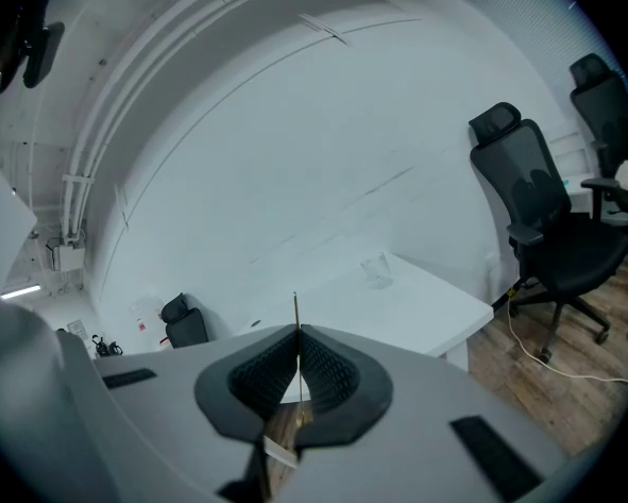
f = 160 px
How far from the curved white table at <422, 300> is the spot at <368, 114>, in mm?
925

In this picture, how far from the camera is the curved white table at <422, 300>, in mm?
344

What is the direct line distance between the spot at <199, 338> and the spot at <353, 291>, in mm?
1127

